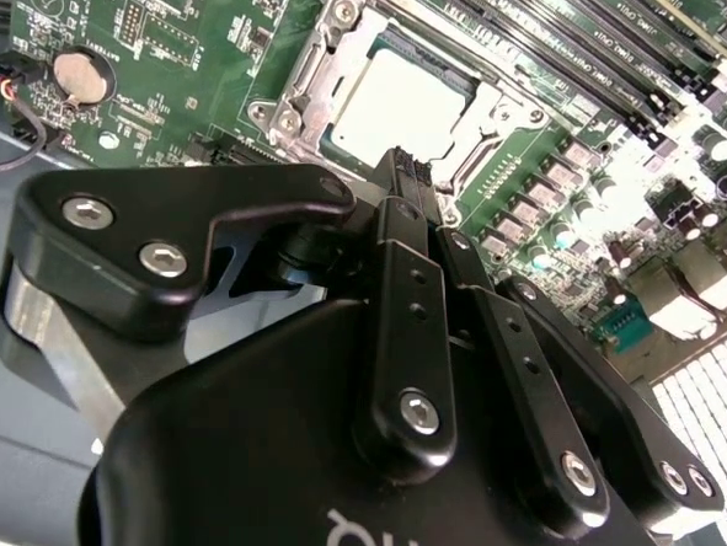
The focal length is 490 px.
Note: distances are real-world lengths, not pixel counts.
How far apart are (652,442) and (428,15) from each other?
149 millimetres

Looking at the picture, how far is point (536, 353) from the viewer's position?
98 millimetres

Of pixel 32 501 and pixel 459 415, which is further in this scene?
pixel 32 501

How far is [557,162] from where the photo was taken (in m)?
0.196

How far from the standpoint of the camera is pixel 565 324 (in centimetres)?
12.4

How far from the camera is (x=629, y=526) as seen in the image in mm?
80

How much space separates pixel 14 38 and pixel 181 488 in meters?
0.213

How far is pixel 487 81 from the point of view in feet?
0.588

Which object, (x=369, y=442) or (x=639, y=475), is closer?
(x=369, y=442)

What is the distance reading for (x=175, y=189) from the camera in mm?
89

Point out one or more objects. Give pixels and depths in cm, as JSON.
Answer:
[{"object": "cpu", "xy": [397, 98], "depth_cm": 18.4}]

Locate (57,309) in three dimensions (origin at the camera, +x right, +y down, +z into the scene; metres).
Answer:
(-0.046, 0.005, 0.073)

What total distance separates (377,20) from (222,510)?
0.534ft

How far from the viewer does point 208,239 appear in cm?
8.3

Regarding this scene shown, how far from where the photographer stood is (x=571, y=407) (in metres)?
0.108

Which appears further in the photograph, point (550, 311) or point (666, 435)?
point (550, 311)

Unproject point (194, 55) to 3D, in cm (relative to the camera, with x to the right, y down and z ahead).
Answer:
(-6.5, -8.4, 18.7)

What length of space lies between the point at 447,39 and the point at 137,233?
141 mm
